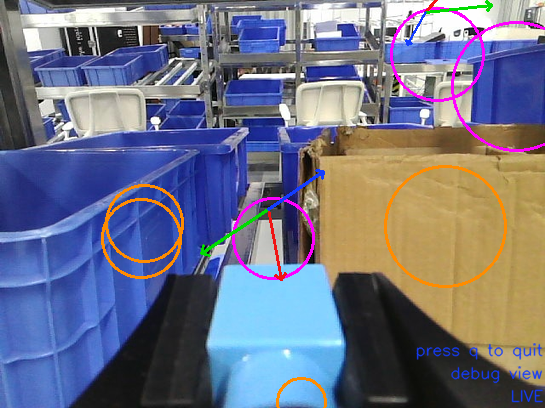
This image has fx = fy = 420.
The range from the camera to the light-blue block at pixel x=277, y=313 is 93 mm.
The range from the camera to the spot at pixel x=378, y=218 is 337 mm.
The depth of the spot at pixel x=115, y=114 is 2319 mm.
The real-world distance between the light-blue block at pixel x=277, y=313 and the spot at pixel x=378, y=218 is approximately 259 mm.
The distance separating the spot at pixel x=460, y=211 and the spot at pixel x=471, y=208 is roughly 8 mm.
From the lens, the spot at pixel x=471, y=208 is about 325 mm away.
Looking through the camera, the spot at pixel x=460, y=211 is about 327 mm away.
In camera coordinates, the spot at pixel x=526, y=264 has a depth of 326 mm.
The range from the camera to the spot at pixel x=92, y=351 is 298 mm.
